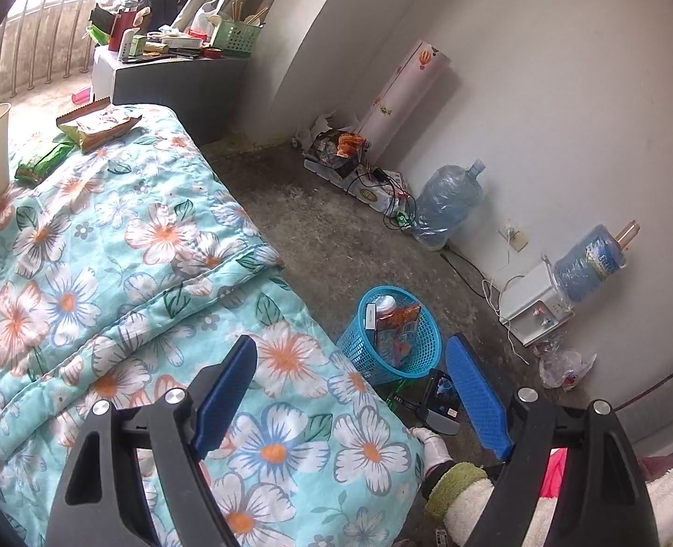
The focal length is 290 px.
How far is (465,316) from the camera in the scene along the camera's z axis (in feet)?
3.992

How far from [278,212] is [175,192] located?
823 millimetres

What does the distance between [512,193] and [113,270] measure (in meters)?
1.576

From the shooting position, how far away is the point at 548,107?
0.928 meters

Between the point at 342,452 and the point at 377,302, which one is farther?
the point at 377,302

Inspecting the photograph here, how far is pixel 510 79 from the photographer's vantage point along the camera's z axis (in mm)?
964

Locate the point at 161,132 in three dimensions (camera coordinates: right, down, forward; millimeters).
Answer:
(-225, -175, 280)

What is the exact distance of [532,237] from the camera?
1281 millimetres

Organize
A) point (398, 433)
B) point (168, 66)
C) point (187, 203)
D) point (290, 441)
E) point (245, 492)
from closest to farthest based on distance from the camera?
point (245, 492), point (290, 441), point (398, 433), point (187, 203), point (168, 66)

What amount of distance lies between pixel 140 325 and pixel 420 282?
3.789 ft

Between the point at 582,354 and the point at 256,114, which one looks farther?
the point at 582,354

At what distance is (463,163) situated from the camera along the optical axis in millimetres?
1314

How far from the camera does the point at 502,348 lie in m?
1.218

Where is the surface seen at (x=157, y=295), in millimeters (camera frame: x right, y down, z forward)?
(-134, 17, 183)

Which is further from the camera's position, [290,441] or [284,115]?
[284,115]

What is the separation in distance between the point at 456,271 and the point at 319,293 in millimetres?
843

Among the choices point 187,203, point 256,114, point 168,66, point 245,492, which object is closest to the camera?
point 245,492

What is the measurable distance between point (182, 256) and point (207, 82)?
3.231 ft

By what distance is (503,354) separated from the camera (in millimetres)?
1192

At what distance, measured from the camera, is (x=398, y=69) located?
106.5 centimetres

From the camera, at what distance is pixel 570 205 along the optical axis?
1.086 metres

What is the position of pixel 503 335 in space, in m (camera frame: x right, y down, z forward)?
(0.863, 0.330, 1.285)

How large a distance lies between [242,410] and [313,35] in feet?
4.082
